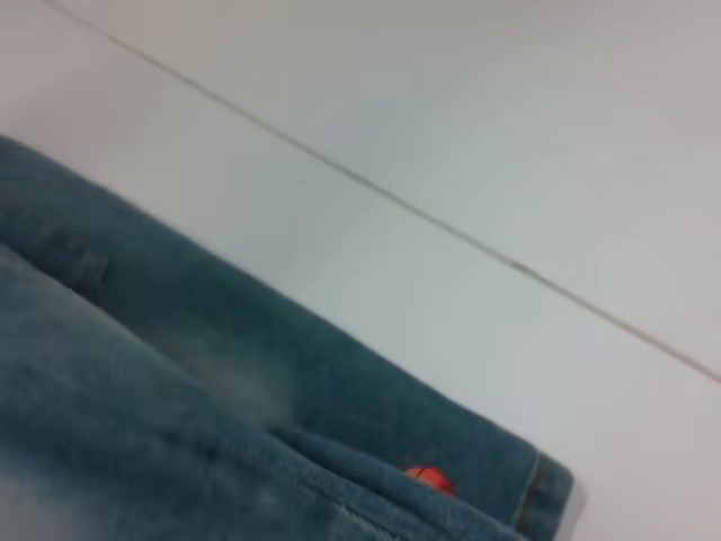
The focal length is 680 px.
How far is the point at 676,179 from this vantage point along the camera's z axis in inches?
17.07

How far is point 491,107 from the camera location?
480 mm

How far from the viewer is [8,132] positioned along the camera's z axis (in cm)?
44.5

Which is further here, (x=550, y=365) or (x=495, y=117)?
(x=495, y=117)

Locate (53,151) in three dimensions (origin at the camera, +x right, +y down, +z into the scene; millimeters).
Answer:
(-198, -76, 435)

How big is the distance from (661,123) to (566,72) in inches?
3.12

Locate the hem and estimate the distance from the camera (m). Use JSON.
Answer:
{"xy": [546, 490], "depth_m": 0.297}

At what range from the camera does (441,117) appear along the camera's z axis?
1.549ft

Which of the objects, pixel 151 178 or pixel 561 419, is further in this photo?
pixel 151 178

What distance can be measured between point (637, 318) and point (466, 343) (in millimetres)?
94

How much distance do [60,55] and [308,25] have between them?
185 millimetres

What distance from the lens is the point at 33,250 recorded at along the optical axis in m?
0.38

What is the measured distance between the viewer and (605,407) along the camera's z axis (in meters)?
0.33

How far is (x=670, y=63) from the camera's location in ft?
1.64

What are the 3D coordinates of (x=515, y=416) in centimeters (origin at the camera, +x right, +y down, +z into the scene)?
(7.0, 6.9, 32.6)

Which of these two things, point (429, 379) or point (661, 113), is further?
point (661, 113)

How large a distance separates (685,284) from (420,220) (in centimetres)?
15.2

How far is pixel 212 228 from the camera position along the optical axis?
1.306 ft
